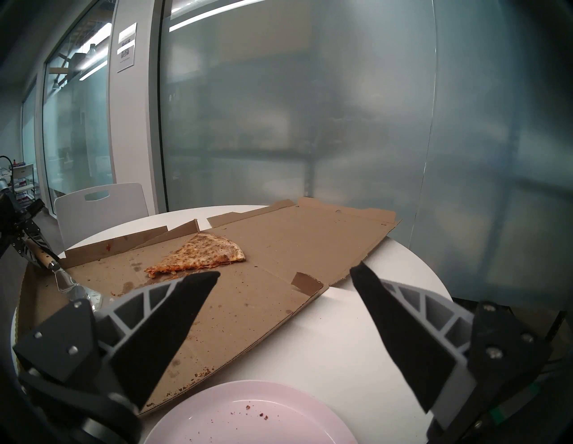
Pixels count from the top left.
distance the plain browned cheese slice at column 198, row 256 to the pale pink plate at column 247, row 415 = 33.0 centimetres.
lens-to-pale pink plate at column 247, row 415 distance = 18.3 centimetres.
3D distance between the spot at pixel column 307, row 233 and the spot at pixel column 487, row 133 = 68.8 centimetres.
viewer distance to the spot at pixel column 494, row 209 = 64.1 centimetres.
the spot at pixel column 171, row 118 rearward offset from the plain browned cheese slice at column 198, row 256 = 69.6 centimetres.
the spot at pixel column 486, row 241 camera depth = 67.9 centimetres.
